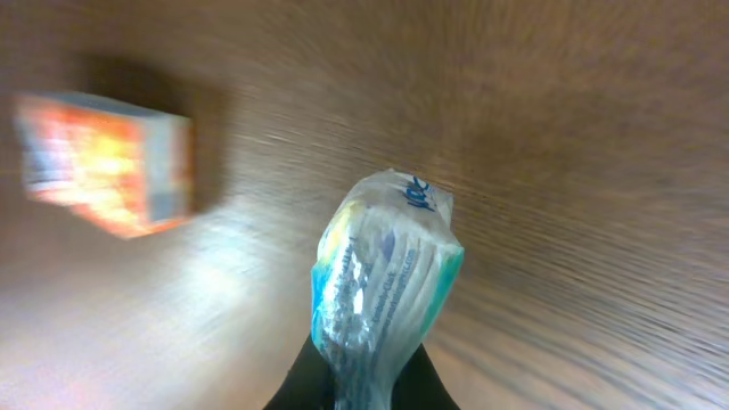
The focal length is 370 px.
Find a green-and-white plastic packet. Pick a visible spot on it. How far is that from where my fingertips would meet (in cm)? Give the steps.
Where the fingertips would meet: pixel (360, 339), depth ~ 9.5 cm
Green-and-white plastic packet: pixel (385, 268), depth ~ 7.1 cm
Ahead = object depth - fingertip depth = 7.1 - 9.5 = -2.4 cm
Right of the fingertips ~ 0.5 cm
Down from the fingertips ~ -2.2 cm
Straight-line distance = sqrt(ahead**2 + right**2 + down**2) = sqrt((-2.4)**2 + 0.5**2 + (-2.2)**2) = 3.3 cm
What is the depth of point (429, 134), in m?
0.130
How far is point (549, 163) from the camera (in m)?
0.116
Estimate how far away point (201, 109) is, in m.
0.169
